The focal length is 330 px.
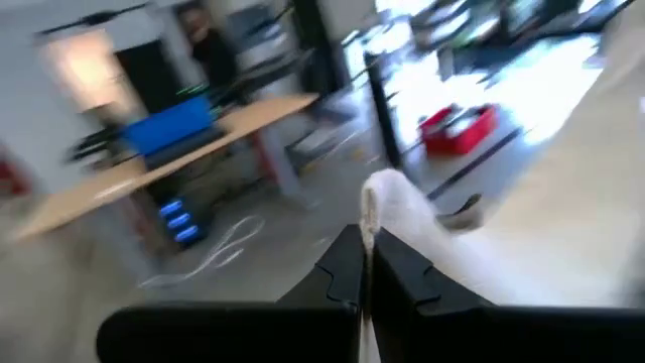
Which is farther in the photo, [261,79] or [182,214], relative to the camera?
[261,79]

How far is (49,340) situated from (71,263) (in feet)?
3.859

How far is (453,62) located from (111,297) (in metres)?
3.372

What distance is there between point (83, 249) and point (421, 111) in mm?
3701

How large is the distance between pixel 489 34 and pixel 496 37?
0.211ft

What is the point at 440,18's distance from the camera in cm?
269.6

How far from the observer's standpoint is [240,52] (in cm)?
328.2

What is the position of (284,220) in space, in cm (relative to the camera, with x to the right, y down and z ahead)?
(-31.7, 27.4, 255.4)

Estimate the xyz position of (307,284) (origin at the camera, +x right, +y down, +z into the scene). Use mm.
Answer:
(-4, 20, 66)

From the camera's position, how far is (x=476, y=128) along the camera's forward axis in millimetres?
2587

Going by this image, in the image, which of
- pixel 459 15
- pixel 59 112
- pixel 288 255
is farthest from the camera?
pixel 59 112

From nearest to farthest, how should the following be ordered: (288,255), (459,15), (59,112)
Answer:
(288,255)
(459,15)
(59,112)

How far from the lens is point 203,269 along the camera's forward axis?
2.326 meters

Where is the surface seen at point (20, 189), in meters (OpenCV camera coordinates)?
(-3.304, 0.042, 3.500)

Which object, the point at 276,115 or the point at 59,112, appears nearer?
the point at 276,115

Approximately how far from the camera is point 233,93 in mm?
3138

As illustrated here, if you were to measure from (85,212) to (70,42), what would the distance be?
2.257 m

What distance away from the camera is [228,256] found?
7.738 feet

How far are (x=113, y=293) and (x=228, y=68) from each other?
214.9 cm

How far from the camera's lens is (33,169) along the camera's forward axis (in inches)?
136.54

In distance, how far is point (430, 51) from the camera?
9.281 feet

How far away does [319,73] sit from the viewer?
3.151 metres
